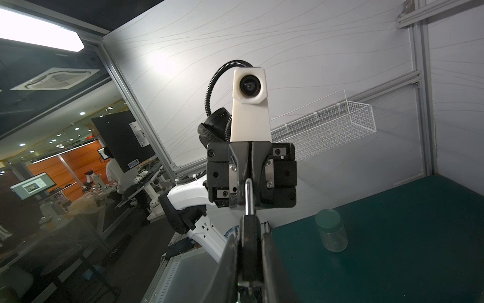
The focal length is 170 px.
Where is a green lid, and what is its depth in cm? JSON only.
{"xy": [328, 219], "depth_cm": 57.0}
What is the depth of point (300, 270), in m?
0.579
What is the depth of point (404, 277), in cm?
45.5
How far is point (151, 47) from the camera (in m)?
0.616
